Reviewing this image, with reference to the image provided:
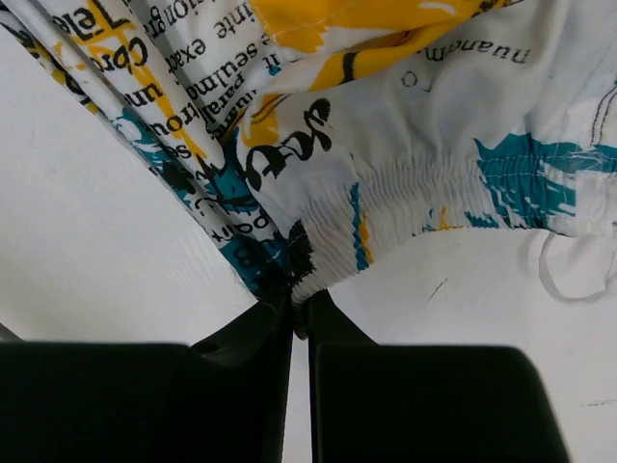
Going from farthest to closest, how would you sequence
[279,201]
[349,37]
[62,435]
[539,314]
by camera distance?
[539,314] → [279,201] → [349,37] → [62,435]

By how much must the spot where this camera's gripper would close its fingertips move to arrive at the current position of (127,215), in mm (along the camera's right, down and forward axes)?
(-77, -25, 14)

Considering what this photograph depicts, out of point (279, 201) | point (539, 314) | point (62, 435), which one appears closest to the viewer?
point (62, 435)

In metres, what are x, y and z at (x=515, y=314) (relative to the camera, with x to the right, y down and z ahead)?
(0.102, 0.044, 0.193)

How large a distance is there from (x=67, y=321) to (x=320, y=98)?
0.657 feet

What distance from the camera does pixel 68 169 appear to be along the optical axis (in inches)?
5.90

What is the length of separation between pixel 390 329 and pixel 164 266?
0.122m

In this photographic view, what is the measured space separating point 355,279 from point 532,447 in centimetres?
15.3

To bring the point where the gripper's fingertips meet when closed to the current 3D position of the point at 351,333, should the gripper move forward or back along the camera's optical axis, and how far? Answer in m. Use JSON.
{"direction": "back", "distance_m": 0.063}

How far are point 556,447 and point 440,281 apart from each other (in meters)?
0.155

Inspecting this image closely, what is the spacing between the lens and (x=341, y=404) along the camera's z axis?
3.1 centimetres

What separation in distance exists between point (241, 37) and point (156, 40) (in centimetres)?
2.6

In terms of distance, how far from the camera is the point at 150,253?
0.582 feet

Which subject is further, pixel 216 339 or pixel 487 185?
pixel 487 185

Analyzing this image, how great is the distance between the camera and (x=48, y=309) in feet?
0.691

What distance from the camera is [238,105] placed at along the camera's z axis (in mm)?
122

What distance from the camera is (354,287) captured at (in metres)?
0.185

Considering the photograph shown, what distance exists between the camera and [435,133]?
12.5cm

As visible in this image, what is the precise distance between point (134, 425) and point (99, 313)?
0.213 meters

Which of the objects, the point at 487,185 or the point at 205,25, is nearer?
the point at 205,25

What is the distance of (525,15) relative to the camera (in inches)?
4.22

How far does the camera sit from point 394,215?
0.135 m

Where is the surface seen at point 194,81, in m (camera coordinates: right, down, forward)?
(-0.039, -0.046, 0.118)

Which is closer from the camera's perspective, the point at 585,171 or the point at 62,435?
the point at 62,435

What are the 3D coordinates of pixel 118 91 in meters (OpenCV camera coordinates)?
(-0.060, -0.041, 0.112)

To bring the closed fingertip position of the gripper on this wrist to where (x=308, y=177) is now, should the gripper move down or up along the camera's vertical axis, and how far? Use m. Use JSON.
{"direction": "up", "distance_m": 0.036}

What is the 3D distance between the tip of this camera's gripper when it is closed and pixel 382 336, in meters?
0.084
